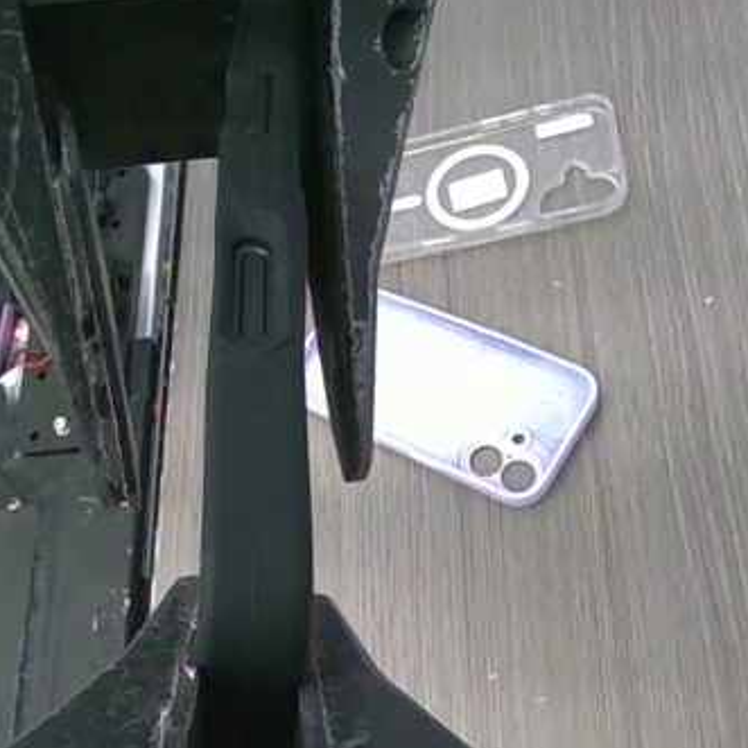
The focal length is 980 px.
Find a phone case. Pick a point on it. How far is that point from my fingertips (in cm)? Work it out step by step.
Where the fingertips would meet: at (254, 609), depth ≈ 14.9 cm
Phone case: at (484, 403), depth ≈ 48.8 cm
Forward = object depth - fingertip depth = 48.8 - 14.9 = 33.9 cm
Right of the fingertips ≈ 10.8 cm
Down from the fingertips ≈ -6.4 cm
Straight-line distance = √(forward² + right² + down²) = √(33.9² + 10.8² + (-6.4)²) = 36.1 cm
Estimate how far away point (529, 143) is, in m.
0.536
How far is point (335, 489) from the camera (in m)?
0.501
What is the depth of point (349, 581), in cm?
48.0
